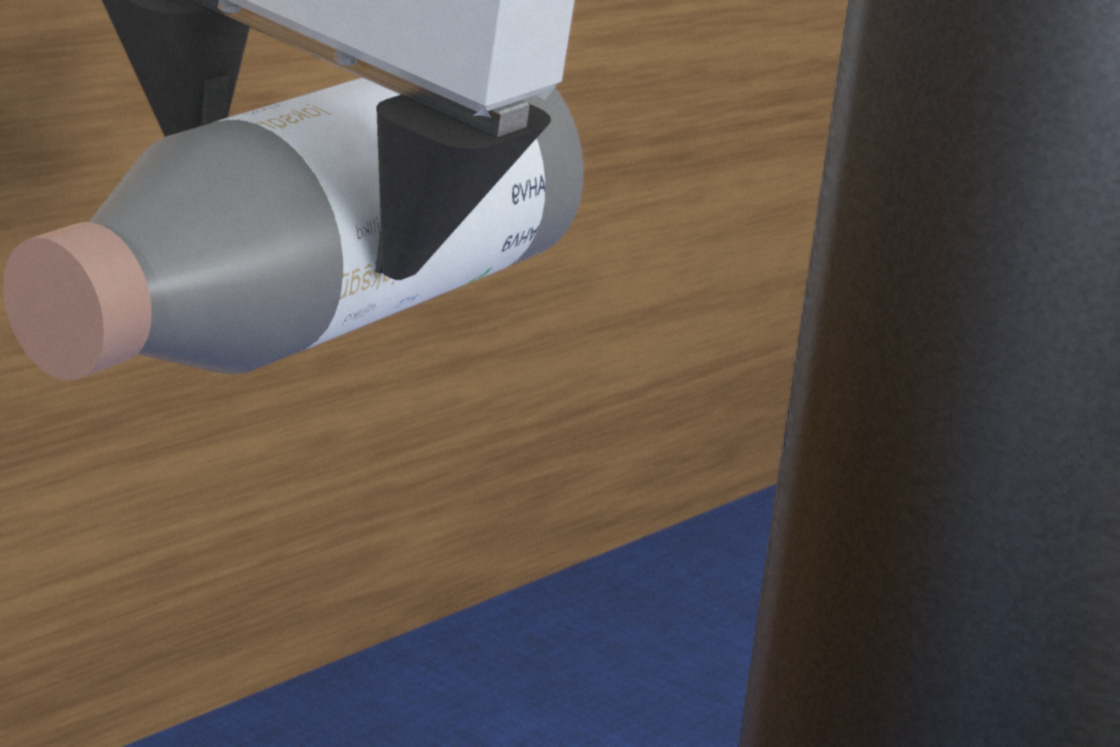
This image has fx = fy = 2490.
the bottle at (264,240)/the spot at (979,294) closer to camera ... the spot at (979,294)
the spot at (346,76) z distance from camera ... 78.7 centimeters
the bottle at (264,240) to the spot at (346,76) straight line ... 27.8 centimeters
further back: the spot at (35,701) or the spot at (1030,522) ... the spot at (35,701)
foreground pick, the spot at (990,59) vs the spot at (381,226) ... the spot at (990,59)
camera-to-spot at (1098,354) distance ... 21.5 centimeters
dist the spot at (1030,522) to the spot at (35,701) ... 59.4 centimeters
